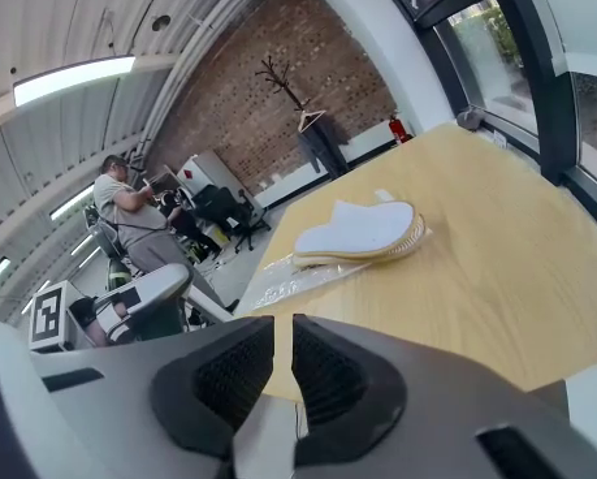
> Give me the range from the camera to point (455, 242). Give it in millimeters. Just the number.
224
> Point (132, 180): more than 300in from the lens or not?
No
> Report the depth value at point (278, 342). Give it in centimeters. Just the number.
29.6
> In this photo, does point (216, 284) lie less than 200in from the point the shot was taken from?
Yes
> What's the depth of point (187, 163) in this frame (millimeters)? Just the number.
2571
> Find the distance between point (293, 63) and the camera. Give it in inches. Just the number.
72.4
